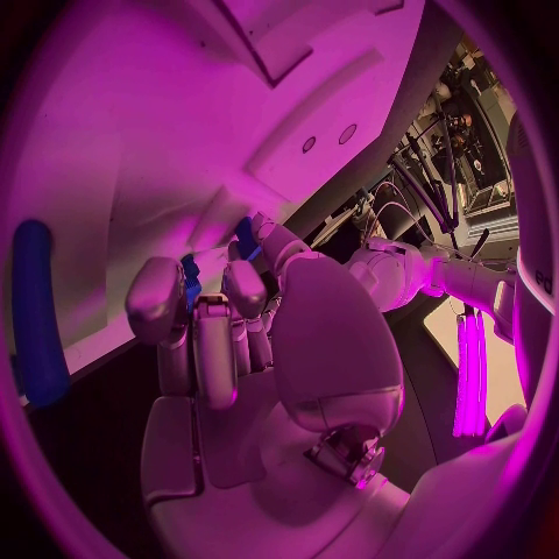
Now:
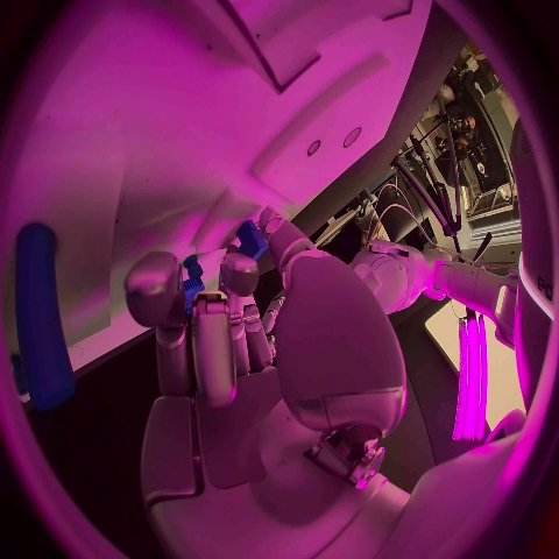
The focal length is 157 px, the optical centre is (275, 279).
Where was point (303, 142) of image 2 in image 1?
[298, 139]
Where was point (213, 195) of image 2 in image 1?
[209, 193]
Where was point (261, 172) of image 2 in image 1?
[256, 170]
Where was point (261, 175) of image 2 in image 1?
[256, 172]
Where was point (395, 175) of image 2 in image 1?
[391, 173]
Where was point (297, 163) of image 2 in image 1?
[292, 160]
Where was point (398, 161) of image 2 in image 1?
[395, 159]
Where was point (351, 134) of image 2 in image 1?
[346, 131]
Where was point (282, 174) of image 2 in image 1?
[277, 171]
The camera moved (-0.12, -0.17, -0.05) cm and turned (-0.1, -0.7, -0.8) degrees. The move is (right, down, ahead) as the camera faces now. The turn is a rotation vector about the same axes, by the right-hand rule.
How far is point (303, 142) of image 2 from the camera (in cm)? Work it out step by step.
In image 1: (298, 139)
Lens distortion: too large to triangulate
Depth by eye ≈ 8.5 cm
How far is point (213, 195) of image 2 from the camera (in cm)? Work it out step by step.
In image 1: (209, 193)
Lens distortion: too large to triangulate
Depth by eye ≈ 8.7 cm
